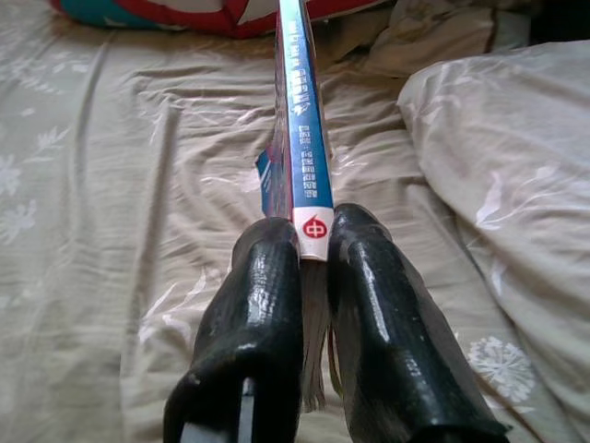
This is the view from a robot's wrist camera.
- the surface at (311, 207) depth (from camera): 4 inches
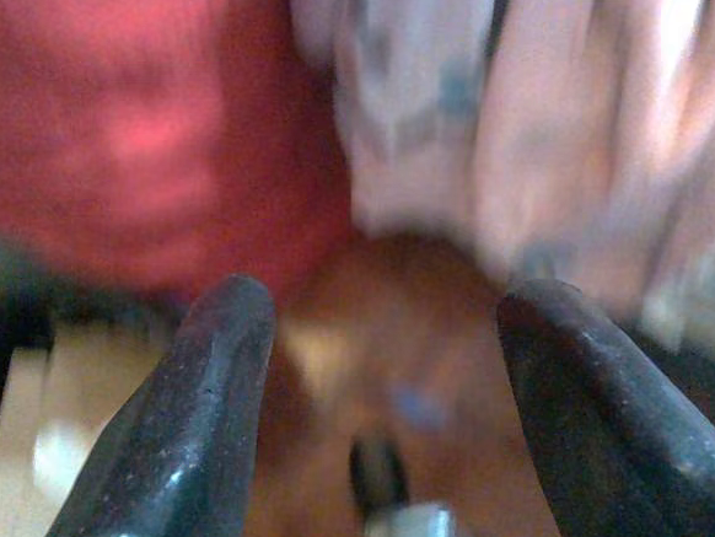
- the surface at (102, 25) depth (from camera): 8 inches
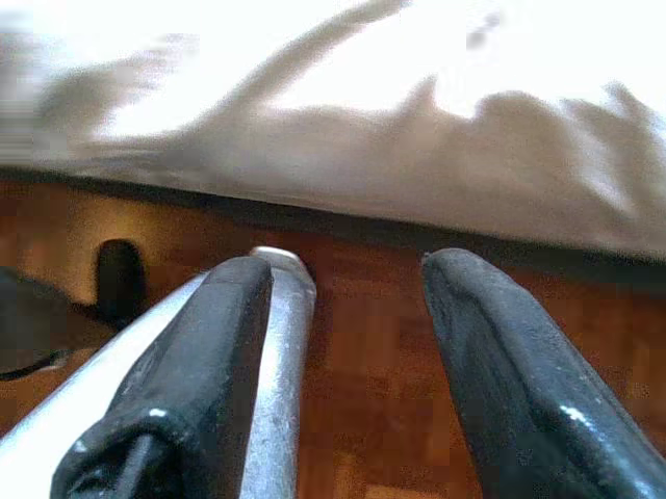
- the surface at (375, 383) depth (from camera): 29 inches
